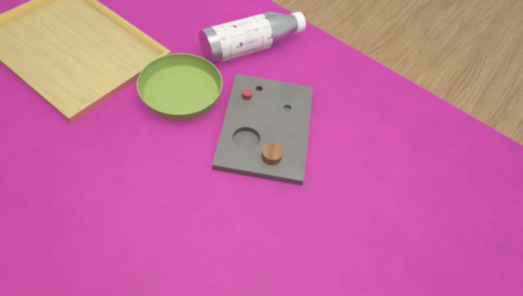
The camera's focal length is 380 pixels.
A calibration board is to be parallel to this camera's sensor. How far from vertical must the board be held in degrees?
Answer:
55
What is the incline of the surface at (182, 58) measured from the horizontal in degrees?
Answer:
79
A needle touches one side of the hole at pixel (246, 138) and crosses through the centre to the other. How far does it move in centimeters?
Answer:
3.6
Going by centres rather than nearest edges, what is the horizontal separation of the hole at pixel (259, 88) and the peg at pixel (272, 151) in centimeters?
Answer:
11.5
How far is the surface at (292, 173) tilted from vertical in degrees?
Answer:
90
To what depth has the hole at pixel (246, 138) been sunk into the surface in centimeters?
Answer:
0.9
